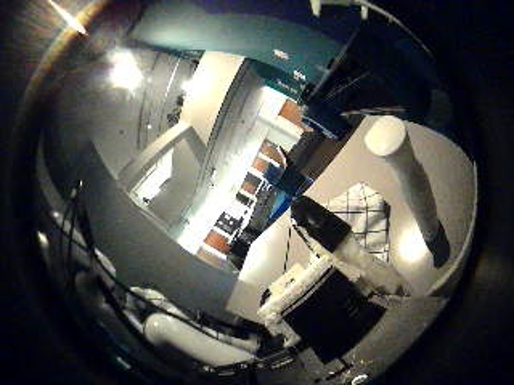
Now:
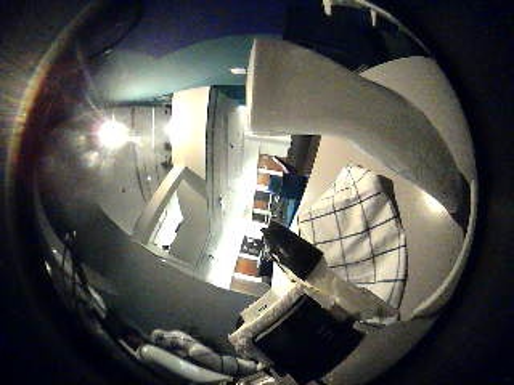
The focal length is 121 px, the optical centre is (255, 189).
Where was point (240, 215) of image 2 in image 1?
[225, 191]
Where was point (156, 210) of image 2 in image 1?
[148, 161]
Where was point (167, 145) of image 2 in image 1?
[180, 99]
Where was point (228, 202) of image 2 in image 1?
[219, 175]
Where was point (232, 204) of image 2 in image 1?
[222, 178]
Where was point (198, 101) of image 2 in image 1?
[226, 67]
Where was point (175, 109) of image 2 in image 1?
[201, 67]
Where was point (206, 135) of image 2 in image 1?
[222, 103]
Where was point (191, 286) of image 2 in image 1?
[164, 245]
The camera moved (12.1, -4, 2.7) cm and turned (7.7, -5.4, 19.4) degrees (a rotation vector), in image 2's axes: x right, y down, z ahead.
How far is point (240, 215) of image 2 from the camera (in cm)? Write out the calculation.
Match in image 1: (225, 191)
Lens distortion: small
Without the rotation = (225, 191) rotated by (-7.7, 5.4, -19.4) degrees = (241, 215)
Disparity in x = 241 − 240 = 1 px, too small to triangulate
Depth ≈ 602.9 cm
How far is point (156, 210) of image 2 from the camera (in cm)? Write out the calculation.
Match in image 1: (148, 161)
Lens distortion: too large to triangulate
Depth ≈ 266.0 cm
